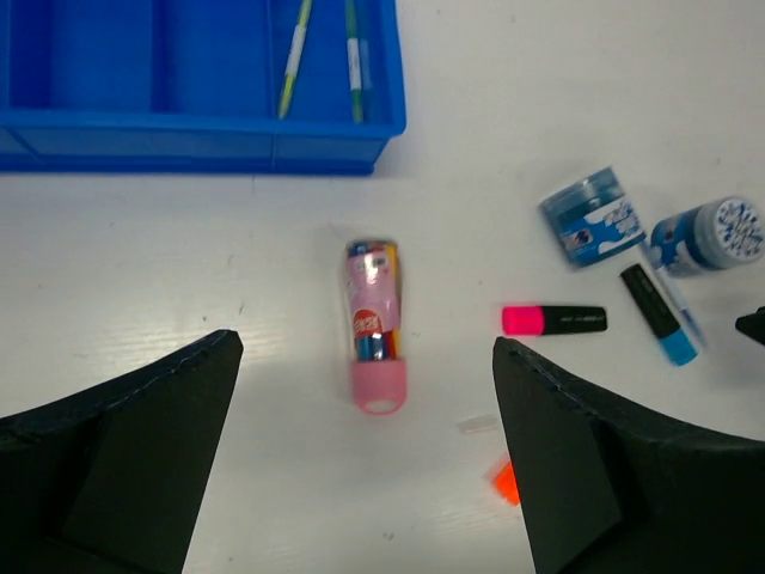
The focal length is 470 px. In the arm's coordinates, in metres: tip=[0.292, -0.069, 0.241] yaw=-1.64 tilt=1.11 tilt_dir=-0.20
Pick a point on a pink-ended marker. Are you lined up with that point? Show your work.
Pink-ended marker: at (540, 319)
Where the gripper would land if it went straight down: (299, 372)
Error right in the picture ≈ 0.205 m
Error up in the picture ≈ 0.047 m
Picture right, in the arm's axes = (cos(yaw), sin(yaw)) = (cos(-1.64), sin(-1.64)) = (-0.069, -0.998)
Picture up, in the arm's axes = (-sin(yaw), cos(yaw)) = (0.998, -0.069)
Move = error right × picture right + error up × picture up = 0.205 × (-0.069, -0.998) + 0.047 × (0.998, -0.069) = (0.033, -0.208) m
New position = tip + move = (0.292, -0.069) + (0.033, -0.208) = (0.325, -0.277) m
Distance to move = √(0.033² + (-0.208)²) = 0.211 m
Lined up (within 0.02 m)? 0.211 ≥ 0.02, so no
